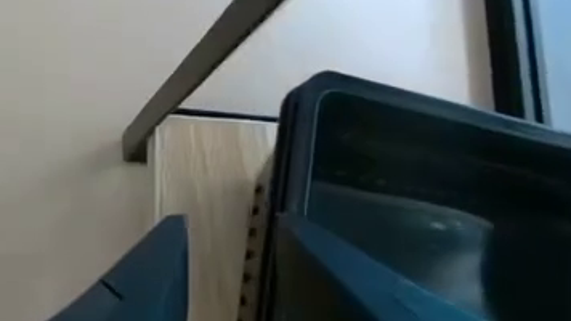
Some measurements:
(1) Depth comparison between the spot at pixel <201, 220> and the spot at pixel <393, 288>: which is farther?
Solution: The spot at pixel <201, 220>, I'd say.
(2) Please tell me the depth of the spot at pixel <199, 225> as seen from the camera.
Solution: Its depth is about 0.163 metres.
(3) Depth to the spot at pixel <538, 68>, please.
Solution: Somewhere near 0.280 metres.
(4) Say the depth of the spot at pixel <223, 42>.
Solution: The spot at pixel <223, 42> sits about 0.108 metres away.
